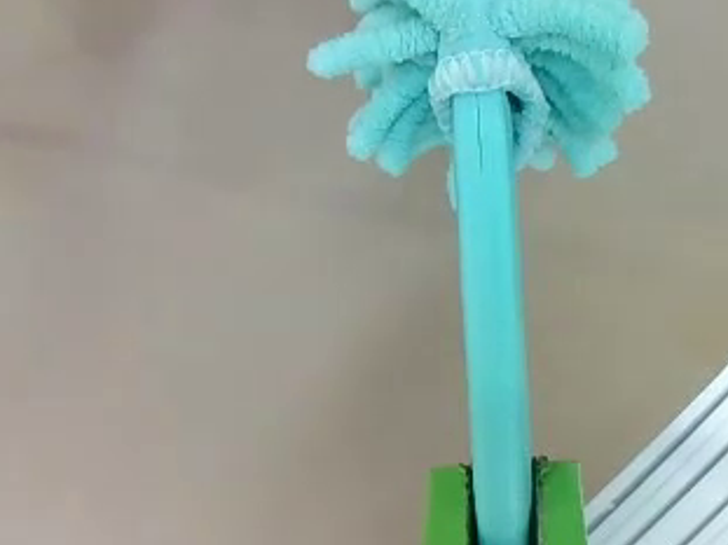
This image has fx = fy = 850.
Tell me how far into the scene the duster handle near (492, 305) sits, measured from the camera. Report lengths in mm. 132 mm
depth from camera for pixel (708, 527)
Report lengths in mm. 546 mm
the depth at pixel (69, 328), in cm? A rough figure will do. 42 cm
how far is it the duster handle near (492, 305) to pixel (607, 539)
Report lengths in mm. 483 mm
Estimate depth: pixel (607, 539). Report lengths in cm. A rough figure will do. 56 cm
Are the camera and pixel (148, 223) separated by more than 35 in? Nope
